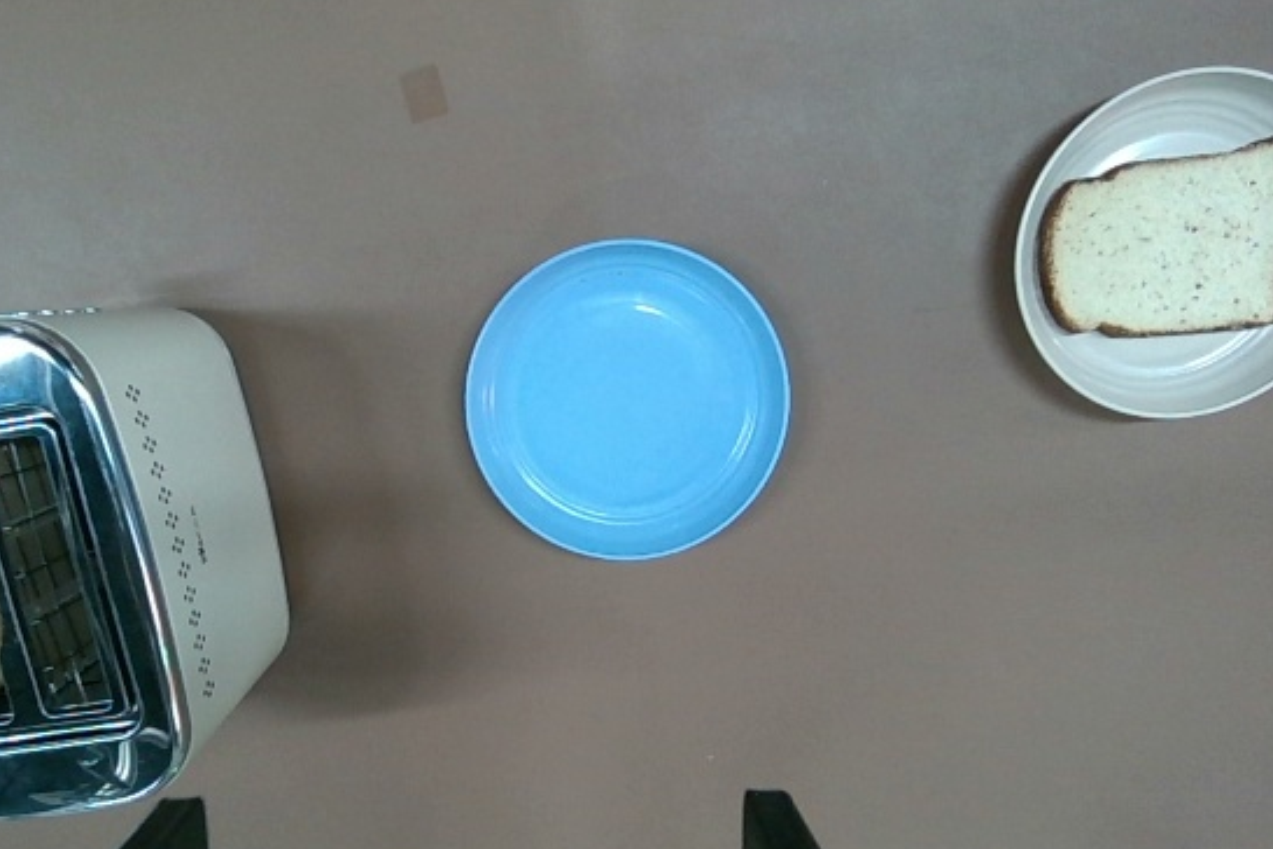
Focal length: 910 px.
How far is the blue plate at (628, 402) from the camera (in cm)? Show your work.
Actual span: about 20.2 cm
Edges: (465, 400), (791, 400)
Span in pixels = 791 - 465 = 326 px
Depth = focal length * actual span / span in pixels = 910 * 20.2 / 326 = 56.4 cm
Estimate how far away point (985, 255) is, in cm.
55.2
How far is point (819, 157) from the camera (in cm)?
54.5
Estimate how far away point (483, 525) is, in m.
0.602
